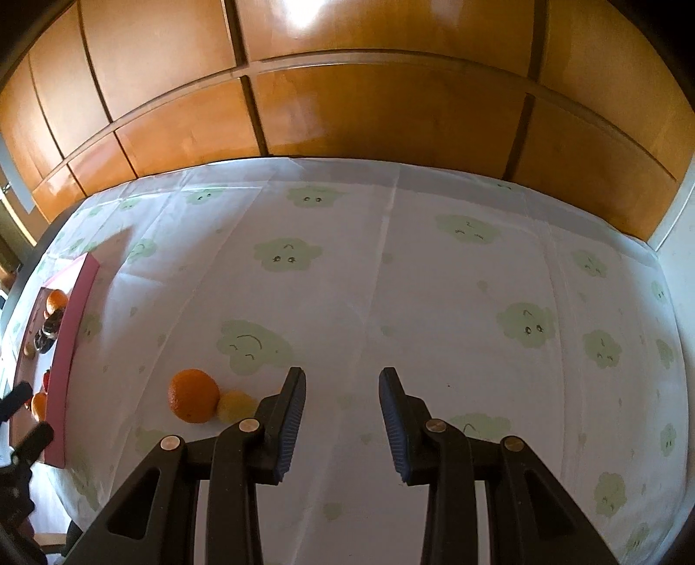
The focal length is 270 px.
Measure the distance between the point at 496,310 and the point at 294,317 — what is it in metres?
0.173

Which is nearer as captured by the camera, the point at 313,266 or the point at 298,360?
the point at 298,360

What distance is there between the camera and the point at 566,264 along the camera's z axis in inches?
8.90

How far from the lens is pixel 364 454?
15.5cm

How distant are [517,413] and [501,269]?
0.137m

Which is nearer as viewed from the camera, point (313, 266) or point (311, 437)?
point (311, 437)

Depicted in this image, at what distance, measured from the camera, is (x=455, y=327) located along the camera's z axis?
7.88 inches

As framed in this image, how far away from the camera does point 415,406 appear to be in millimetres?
89

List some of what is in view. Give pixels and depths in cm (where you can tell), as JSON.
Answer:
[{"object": "wooden panelled wall", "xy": [369, 109], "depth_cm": 28.6}, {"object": "tray", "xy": [72, 343]}]

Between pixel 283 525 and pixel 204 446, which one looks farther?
pixel 283 525

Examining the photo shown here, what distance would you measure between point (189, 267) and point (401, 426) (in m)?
0.261

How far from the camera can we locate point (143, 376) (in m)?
0.186

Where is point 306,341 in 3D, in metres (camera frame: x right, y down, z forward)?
(-0.027, 0.030, 0.202)

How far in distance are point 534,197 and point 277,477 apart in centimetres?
42.1

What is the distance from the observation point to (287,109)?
305mm

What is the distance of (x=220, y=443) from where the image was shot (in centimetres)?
6.5

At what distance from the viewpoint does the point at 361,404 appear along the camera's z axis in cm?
17.4

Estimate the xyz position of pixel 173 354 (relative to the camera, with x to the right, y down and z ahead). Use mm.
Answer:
(-148, 45, 198)
